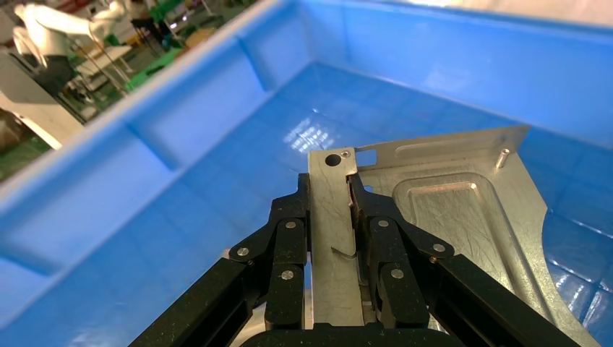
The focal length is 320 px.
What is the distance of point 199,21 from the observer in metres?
2.628

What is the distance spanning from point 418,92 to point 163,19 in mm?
2809

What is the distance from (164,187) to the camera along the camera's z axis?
274 mm

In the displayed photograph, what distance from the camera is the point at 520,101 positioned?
218mm

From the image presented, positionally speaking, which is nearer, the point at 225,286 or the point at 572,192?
the point at 225,286

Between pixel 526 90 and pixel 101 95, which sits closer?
pixel 526 90

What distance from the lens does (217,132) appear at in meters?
0.289

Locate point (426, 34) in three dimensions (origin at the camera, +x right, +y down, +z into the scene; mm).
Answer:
(86, -104, 226)

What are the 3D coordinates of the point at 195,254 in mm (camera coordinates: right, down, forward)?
(-81, 56, 226)

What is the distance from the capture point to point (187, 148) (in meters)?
0.275

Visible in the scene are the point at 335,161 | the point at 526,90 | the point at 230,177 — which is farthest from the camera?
the point at 230,177

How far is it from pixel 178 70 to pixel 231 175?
9.3 centimetres

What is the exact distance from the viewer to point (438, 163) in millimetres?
188

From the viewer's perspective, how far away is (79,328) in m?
0.212

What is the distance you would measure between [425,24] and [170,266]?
25.1 centimetres

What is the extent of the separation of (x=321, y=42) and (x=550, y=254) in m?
0.249

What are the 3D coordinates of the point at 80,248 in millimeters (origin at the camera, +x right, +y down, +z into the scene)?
(-178, 56, 245)

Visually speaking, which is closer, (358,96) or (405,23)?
(405,23)

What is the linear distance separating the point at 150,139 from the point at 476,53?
0.817 ft

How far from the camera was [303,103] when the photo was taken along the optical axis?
0.295 meters

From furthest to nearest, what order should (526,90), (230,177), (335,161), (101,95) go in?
(101,95) → (230,177) → (526,90) → (335,161)

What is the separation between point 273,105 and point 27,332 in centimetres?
25.7

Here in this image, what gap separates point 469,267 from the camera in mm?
95
